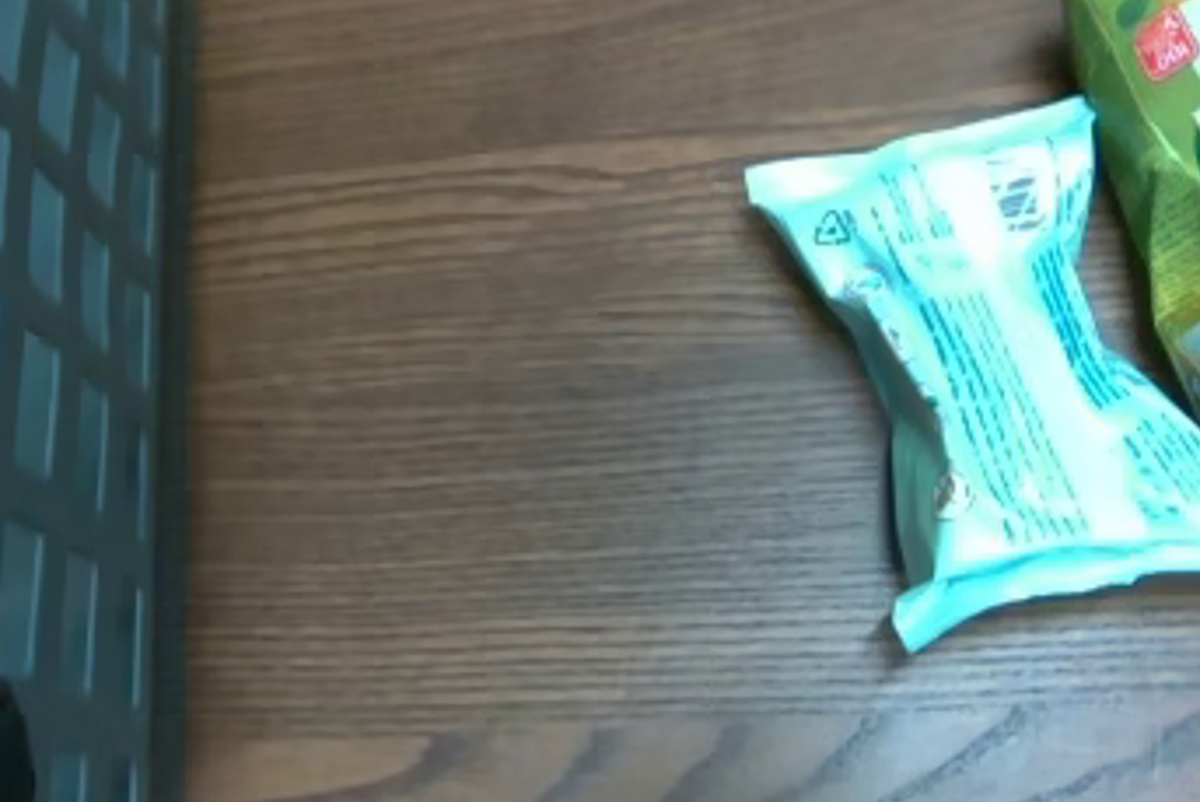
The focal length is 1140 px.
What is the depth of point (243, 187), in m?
0.342
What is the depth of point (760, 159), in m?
0.318
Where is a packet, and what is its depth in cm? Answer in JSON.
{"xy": [1068, 492], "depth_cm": 23.5}
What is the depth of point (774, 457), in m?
0.284
